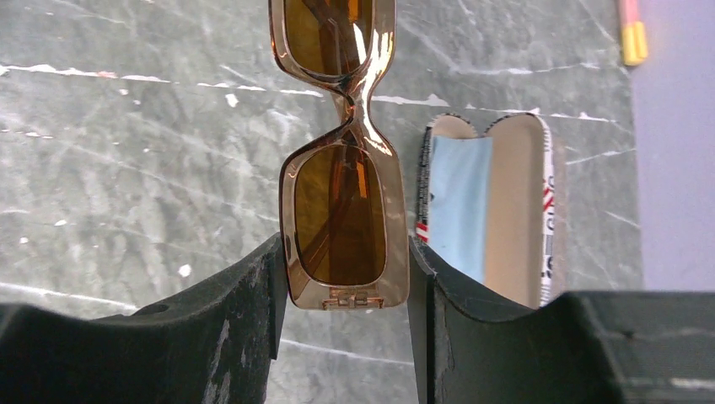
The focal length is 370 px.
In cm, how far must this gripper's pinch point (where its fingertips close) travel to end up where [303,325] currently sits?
13.0

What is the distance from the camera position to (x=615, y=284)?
40.4cm

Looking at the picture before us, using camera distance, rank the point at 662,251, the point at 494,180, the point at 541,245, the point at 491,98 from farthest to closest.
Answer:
the point at 662,251
the point at 491,98
the point at 494,180
the point at 541,245

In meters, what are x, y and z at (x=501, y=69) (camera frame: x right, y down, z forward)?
(0.129, -0.123, 0.342)

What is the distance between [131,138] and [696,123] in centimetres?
51.9

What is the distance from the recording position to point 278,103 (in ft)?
0.828

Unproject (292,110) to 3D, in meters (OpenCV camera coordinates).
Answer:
(-0.050, -0.063, 0.256)

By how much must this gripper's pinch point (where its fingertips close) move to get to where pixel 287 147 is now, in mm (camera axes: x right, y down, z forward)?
(-48, -55, 105)

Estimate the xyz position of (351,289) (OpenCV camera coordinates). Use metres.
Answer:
(-0.005, 0.033, 0.134)

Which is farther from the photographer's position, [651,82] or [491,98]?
[651,82]

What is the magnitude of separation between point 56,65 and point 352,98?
0.185 metres

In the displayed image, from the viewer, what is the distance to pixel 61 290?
0.198m

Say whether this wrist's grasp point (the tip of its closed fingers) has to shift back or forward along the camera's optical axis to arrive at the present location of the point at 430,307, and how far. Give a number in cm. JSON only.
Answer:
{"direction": "back", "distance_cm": 4.1}

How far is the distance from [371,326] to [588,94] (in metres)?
0.341

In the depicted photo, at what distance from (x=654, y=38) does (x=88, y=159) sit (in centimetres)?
55.6

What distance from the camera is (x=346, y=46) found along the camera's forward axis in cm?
12.9

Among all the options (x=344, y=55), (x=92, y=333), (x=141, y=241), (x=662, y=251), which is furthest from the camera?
(x=662, y=251)

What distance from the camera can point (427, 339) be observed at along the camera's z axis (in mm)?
114

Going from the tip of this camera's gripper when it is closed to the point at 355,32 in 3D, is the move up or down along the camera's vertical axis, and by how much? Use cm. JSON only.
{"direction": "up", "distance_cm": 7.8}

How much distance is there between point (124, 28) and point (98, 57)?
0.024 metres

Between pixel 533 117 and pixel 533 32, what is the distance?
153mm

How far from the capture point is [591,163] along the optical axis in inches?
15.50

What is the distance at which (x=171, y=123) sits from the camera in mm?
224

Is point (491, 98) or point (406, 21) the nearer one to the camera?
point (406, 21)

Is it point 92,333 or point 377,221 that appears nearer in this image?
point 92,333

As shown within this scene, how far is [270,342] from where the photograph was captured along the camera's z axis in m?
0.123

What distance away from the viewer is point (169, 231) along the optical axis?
221 millimetres
